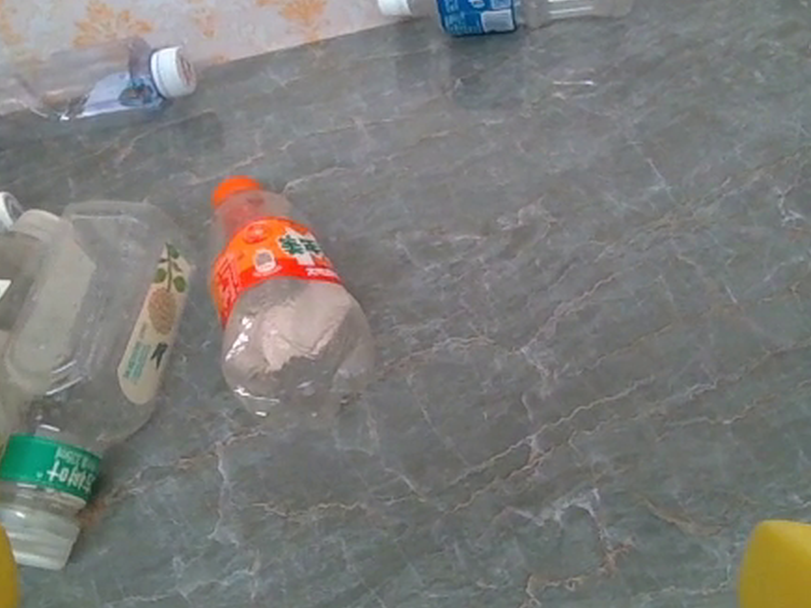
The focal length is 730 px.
If a wiper moved rightward across the whole photo, which would it pass later, the green-capped bottle seen at (109,332) or the orange-label bottle seen at (274,306)?
1) the orange-label bottle
2) the green-capped bottle
1) the orange-label bottle
After rotating the image 360 degrees, does the orange-label bottle seen at (274,306) appear to the left of the green-capped bottle seen at (109,332)?
1) no
2) yes
1) no
